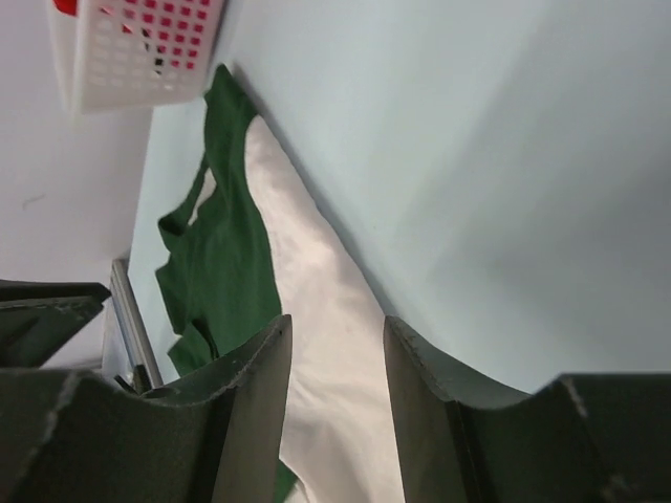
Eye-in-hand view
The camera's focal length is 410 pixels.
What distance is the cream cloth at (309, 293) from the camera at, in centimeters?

approximately 25.7cm

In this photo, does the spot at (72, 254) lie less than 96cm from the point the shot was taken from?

yep

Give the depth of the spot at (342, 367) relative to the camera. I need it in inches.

approximately 9.5in

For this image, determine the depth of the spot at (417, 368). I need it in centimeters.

approximately 9.3cm

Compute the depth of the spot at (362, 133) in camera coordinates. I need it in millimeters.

approximately 233mm

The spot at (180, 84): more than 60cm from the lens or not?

nope

